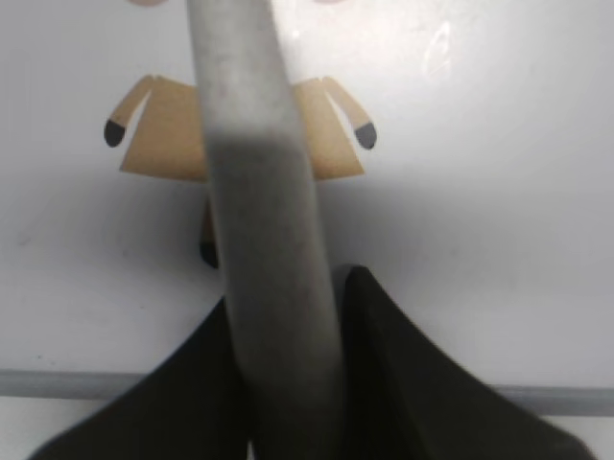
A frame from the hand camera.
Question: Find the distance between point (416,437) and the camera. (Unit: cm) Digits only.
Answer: 5.7

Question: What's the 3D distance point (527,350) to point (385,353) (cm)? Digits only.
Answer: 5.4

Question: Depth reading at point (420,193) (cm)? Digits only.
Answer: 11.0

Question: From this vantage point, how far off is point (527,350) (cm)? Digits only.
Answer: 11.6

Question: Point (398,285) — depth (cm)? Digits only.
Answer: 11.5

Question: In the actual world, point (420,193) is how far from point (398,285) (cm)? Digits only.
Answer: 2.3

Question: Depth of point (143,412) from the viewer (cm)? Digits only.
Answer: 6.5

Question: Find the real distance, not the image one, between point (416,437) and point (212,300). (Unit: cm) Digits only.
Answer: 7.4

